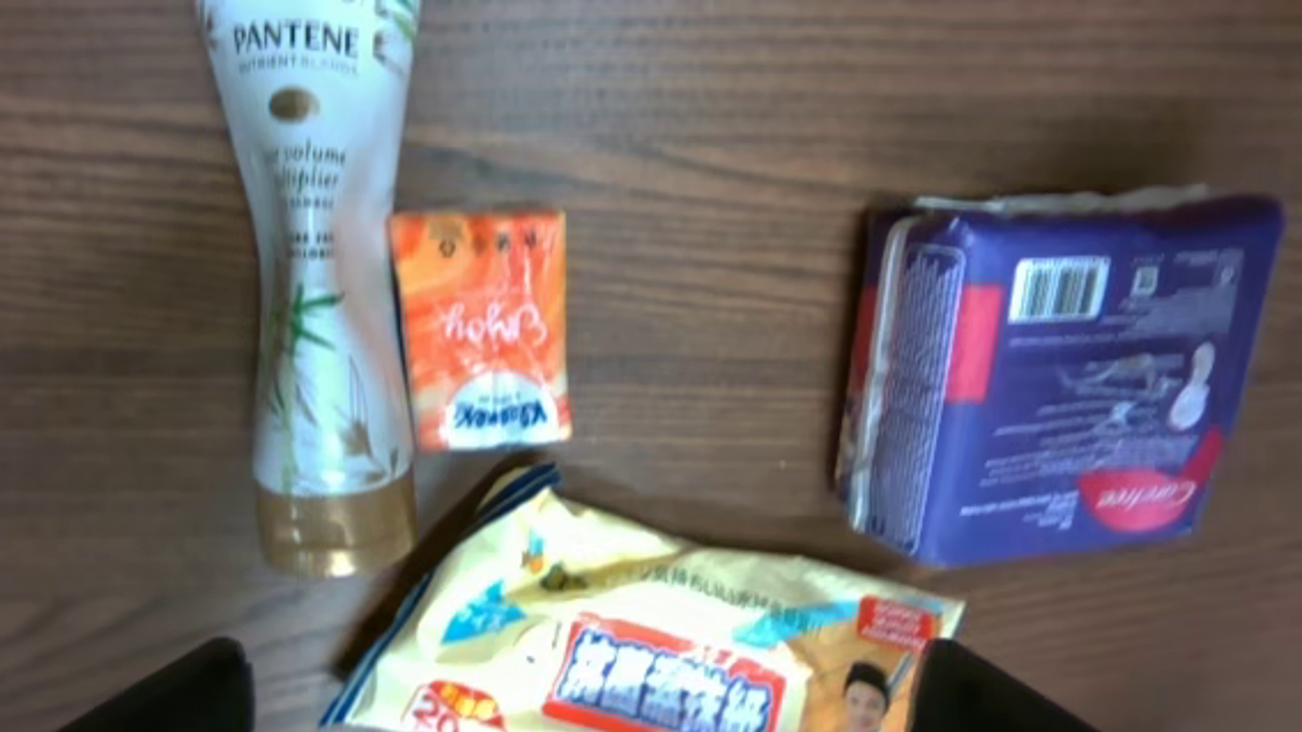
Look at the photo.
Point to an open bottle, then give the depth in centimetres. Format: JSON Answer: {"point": null, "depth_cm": null}
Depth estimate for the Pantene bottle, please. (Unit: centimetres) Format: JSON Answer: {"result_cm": 18.9}
